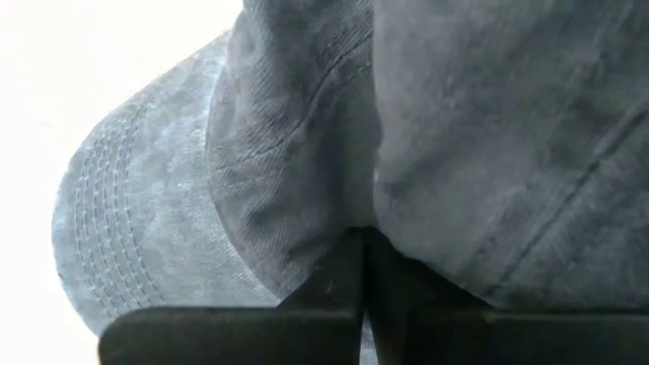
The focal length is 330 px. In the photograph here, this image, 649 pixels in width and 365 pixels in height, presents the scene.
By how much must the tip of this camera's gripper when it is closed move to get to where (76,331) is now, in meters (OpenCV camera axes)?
(-0.109, 0.039, 0.020)

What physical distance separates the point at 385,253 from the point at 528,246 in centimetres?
3.5

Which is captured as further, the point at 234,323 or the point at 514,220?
the point at 514,220

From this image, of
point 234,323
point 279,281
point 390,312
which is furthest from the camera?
point 279,281

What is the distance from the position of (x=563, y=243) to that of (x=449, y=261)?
0.03 meters

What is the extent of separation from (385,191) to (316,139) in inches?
0.95

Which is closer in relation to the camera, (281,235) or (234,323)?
(234,323)

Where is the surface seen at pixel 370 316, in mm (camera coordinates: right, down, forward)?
(12, 35, 88)

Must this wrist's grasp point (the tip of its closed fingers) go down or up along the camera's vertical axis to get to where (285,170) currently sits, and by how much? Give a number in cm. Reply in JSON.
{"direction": "up", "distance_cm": 2.2}

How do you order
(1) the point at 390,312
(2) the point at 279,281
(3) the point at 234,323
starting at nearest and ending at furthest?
(3) the point at 234,323, (1) the point at 390,312, (2) the point at 279,281

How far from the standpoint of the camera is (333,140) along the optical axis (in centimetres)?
9.6

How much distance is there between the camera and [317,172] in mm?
93

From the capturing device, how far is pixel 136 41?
127 mm

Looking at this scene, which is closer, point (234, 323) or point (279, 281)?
point (234, 323)

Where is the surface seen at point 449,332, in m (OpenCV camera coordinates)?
(0.016, 0.019, 0.043)

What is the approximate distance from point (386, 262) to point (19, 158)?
0.454 feet

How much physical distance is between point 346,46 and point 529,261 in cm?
7.5

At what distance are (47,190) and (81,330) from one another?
5.7cm

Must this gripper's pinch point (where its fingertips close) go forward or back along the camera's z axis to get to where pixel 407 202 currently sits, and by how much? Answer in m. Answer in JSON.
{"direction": "back", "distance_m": 0.023}

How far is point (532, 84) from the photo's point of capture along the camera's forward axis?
0.08 m

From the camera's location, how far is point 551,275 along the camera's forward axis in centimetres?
8.1

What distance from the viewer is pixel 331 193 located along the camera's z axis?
9.5 cm

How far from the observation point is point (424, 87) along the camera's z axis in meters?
0.08

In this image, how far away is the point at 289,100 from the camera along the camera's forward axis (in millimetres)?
89

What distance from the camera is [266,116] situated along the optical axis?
8.8cm

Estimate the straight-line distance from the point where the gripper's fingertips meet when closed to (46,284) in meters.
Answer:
0.12

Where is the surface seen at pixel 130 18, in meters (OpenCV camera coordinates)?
(-0.076, -0.065, 0.127)
